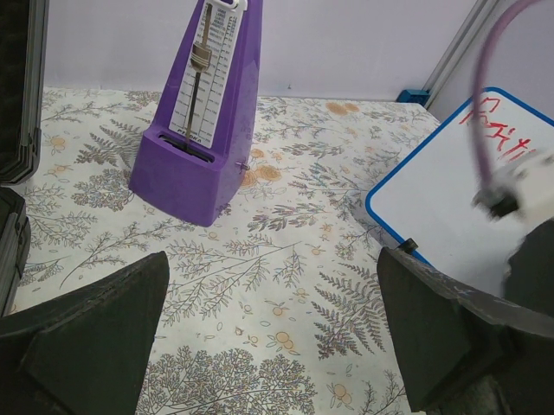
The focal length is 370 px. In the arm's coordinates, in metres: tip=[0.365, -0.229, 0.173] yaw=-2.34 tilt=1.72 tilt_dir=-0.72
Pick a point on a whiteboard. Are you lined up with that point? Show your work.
Whiteboard: at (417, 202)
Where the gripper would land, going straight down: (202, 408)
Offset right in the image ~ 0.197 m
Offset up in the image ~ 0.220 m
Image right, in the arm's axes = (cos(yaw), sin(yaw)) = (cos(-2.34), sin(-2.34)) = (-0.696, -0.718)
Image up, in the arm's axes = (-sin(yaw), cos(yaw)) = (0.718, -0.696)
Move = offset right * image right + offset up * image up = 0.197 * (-0.696, -0.718) + 0.220 * (0.718, -0.696) = (0.021, -0.295) m
Goal = tip + move = (0.365, -0.229) + (0.021, -0.295) = (0.386, -0.524) m
Length of the move = sqrt(0.021**2 + (-0.295)**2) = 0.296 m
Lined up (within 0.02 m)? 0.296 >= 0.02, so no
